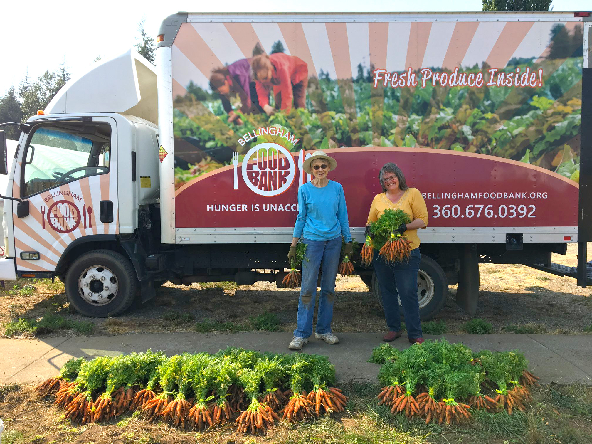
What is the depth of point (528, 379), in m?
3.50
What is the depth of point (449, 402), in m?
3.04
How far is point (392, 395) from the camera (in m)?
3.23
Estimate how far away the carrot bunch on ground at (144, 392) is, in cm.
322.5
